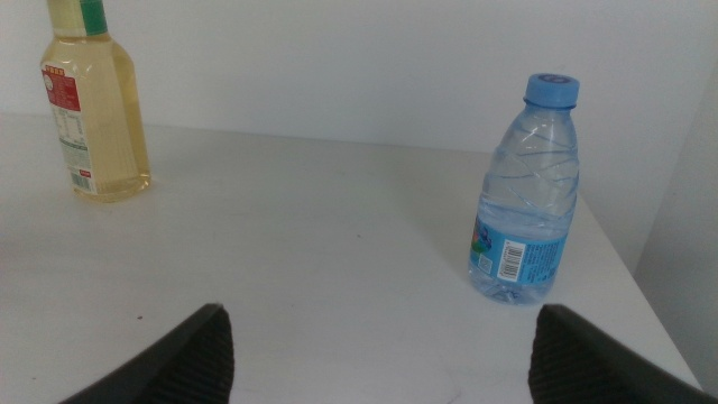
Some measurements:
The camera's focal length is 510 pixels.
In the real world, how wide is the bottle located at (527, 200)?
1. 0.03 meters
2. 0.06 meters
2

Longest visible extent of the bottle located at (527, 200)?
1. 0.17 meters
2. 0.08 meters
1

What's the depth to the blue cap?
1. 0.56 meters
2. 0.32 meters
2

